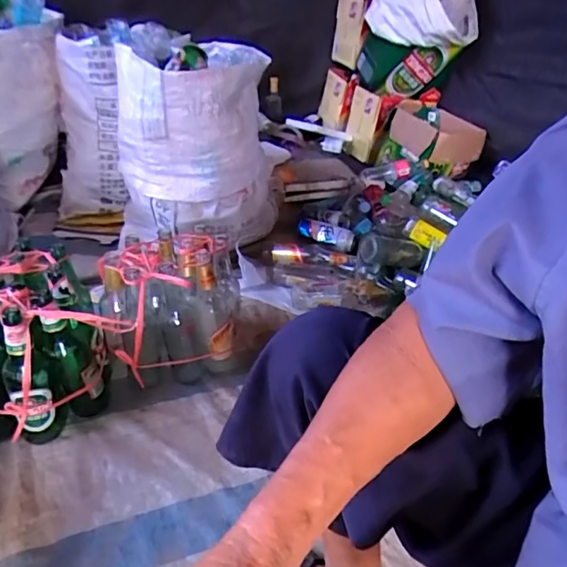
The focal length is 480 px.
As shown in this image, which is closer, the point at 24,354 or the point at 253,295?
the point at 24,354

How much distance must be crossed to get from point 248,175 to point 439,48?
3.502 ft

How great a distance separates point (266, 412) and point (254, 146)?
82.5 centimetres

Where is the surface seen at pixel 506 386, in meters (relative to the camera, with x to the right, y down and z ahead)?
(0.166, 0.077, 0.359)

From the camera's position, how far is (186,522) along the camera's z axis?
0.732 meters

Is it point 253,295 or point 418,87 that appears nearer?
point 253,295

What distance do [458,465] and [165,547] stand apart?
503 mm

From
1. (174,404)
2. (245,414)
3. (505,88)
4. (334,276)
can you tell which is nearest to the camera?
(245,414)

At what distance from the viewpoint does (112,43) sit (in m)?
1.074

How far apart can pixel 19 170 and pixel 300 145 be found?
44.00 inches

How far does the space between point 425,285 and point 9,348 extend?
638 millimetres

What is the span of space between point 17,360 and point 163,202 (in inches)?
19.49

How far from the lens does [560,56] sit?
1.492 m

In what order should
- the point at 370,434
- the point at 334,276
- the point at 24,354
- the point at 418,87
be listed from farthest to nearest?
the point at 418,87 > the point at 334,276 > the point at 24,354 > the point at 370,434

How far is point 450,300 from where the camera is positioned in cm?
32.7

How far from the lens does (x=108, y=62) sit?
1.094 meters

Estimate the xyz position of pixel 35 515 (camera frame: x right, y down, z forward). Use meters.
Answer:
(-0.366, 0.343, 0.715)

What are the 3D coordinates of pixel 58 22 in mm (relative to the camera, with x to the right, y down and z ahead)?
(-544, -629, 1168)

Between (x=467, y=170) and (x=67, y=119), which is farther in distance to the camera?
(x=467, y=170)

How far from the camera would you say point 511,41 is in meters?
1.591

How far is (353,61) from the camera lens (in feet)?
6.540

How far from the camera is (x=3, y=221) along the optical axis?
1.173 metres

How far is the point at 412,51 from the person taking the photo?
1776mm
